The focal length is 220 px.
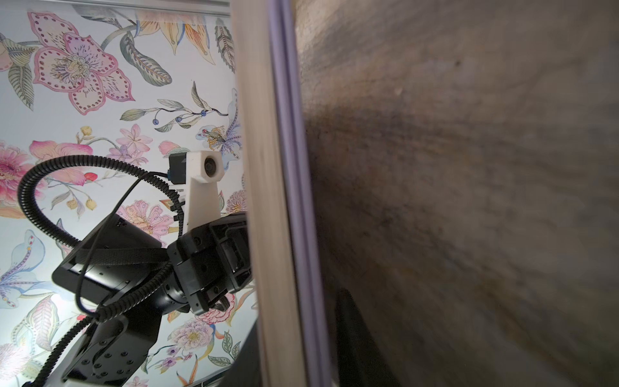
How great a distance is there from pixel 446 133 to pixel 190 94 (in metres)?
0.560

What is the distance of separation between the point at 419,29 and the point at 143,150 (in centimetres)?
59.1

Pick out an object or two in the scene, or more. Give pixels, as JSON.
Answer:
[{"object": "calendar", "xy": [268, 168]}]

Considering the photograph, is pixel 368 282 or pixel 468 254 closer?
pixel 468 254

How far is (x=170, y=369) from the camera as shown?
0.686 meters

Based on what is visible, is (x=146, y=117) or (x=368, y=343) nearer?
(x=368, y=343)

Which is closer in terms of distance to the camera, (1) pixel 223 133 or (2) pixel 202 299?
(2) pixel 202 299

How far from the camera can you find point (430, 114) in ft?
0.215

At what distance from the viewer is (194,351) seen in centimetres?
70.1

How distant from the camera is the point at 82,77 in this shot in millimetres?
427

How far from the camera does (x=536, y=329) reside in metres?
0.049

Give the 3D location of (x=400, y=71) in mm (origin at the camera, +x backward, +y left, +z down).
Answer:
(-74, -33, -36)

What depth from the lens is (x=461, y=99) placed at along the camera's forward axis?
5.7 centimetres

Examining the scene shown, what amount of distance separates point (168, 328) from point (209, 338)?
0.132 m

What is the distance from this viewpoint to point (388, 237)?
0.298ft

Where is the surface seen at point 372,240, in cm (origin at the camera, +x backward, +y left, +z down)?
(-10.2, -3.3, 2.4)

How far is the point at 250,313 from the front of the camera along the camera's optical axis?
2.423 feet

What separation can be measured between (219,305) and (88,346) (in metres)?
0.143
